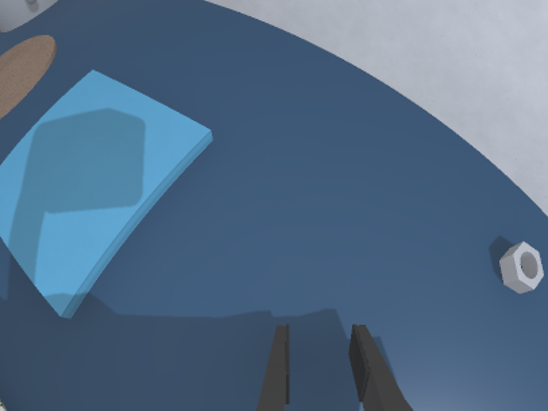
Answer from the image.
- Checking: how far is pixel (467, 38) from my camera right now in m? Just the number.
= 0.292
- Is the tile at pixel (87, 182) less than 0.04 metres away from where the picture was taken? Answer yes or no.
= no
- Distance of the nut at pixel (528, 266) from camera < 0.068 metres? Answer yes or no.
= no
- Quick one: depth of pixel (377, 50) in m? Just the number.
= 0.405
